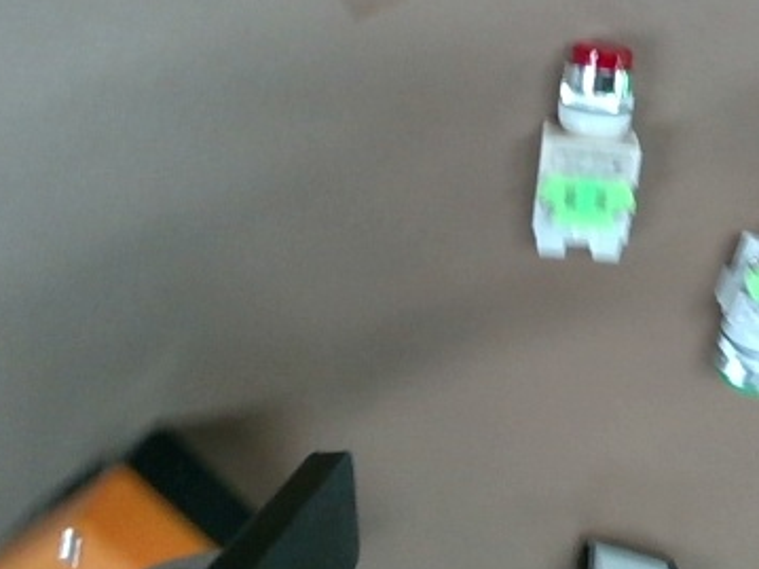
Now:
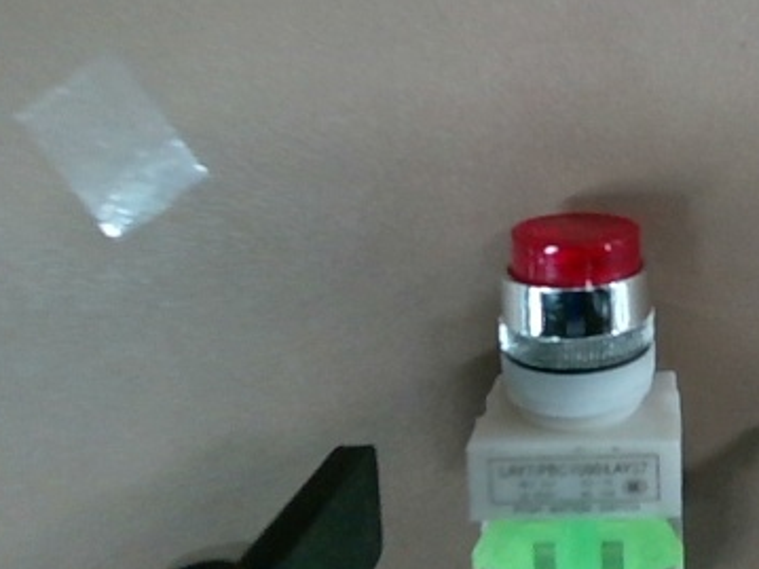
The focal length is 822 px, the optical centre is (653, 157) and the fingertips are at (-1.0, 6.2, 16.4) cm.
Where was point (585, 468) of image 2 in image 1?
[596, 157]
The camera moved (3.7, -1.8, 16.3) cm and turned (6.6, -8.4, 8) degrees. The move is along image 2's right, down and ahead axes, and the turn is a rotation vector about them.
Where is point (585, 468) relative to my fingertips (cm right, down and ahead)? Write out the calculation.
In image 1: (596, 157)
Lens distortion: small
Without the rotation = (596, 157) rotated by (-6.6, 8.4, -8) degrees = (724, 252)
Shift in y = 252 - 468 = -216 px
Pixels from centre = 252 - 157 = 95 px
Depth = (focal length * move down - pixels from centre * move ahead) / shift = (822 * (-1.8) - 95 * 16.3) / (-216) = (-1479.6 - 1548.5) / (-216) = -3028.1 / (-216) = 14.0 cm
Right of the camera = (x - centre x) * depth / focal length = (585 - 653) * 14.0 / 822 = -1.2 cm
Down from the camera = (y - centre y) * depth / focal length = (468 - 157) * 14.0 / 822 = 5.3 cm
From the fingertips = (right, down, depth) - fingertips = (-1.2, 5.3, 14.0) - (-1.0, 6.2, 16.4) = (-0.2, -0.9, -2.4) cm
Between the fingers? maybe
